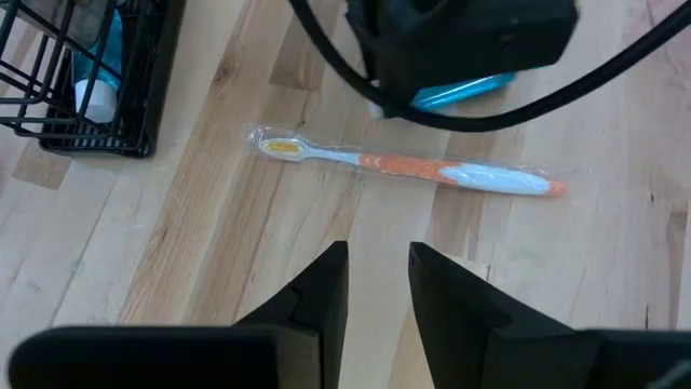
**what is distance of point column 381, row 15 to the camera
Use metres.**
0.110m

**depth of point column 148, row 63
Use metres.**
0.247m

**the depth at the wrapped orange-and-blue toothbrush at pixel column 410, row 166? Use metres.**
0.215m

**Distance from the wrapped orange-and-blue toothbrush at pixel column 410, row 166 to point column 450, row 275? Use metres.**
0.141m

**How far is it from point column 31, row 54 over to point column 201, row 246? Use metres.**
0.238m

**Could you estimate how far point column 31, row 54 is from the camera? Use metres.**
0.292m

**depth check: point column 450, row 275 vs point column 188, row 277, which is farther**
Point column 188, row 277

